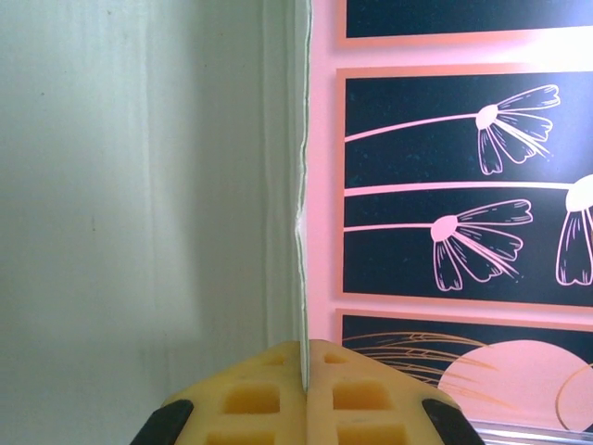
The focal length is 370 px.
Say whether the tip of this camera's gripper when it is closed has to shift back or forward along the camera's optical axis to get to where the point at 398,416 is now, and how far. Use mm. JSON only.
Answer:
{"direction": "back", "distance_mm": 35}

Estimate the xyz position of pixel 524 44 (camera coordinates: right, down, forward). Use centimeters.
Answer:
(24.5, -19.5, 38.8)

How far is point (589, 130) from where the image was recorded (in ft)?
1.362

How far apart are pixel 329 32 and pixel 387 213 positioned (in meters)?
0.235

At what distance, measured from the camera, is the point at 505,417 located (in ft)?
2.056

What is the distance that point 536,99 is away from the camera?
41.0 centimetres

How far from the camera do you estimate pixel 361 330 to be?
1.934ft

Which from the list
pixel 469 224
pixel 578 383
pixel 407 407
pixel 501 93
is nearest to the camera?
pixel 407 407

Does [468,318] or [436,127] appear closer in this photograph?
[436,127]

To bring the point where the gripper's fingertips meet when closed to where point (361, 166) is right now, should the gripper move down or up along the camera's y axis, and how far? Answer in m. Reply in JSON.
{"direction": "up", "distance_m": 0.112}

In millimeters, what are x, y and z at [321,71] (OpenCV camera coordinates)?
(30, -183, 431)

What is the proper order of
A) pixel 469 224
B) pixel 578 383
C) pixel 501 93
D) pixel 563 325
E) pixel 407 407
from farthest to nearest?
1. pixel 578 383
2. pixel 563 325
3. pixel 469 224
4. pixel 501 93
5. pixel 407 407

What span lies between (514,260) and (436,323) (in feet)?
0.477

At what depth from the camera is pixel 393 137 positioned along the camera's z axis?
452 millimetres

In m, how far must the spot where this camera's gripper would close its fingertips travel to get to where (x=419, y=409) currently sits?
0.038

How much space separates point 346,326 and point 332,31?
424mm

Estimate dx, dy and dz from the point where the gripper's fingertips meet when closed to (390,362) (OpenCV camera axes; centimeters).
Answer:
(15.6, 19.4, 51.8)

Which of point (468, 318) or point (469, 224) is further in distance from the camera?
point (468, 318)

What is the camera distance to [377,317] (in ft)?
1.883

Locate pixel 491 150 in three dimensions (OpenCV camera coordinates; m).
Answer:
(0.237, -0.092, 0.441)

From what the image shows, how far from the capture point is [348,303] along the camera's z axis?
1.872 ft

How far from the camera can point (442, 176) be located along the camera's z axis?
46.4 cm

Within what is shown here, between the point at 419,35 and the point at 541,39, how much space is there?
12.6cm

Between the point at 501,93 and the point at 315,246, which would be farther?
the point at 315,246

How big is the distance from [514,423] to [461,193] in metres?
0.446

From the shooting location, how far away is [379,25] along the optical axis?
40.2cm

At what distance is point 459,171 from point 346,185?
0.463 feet
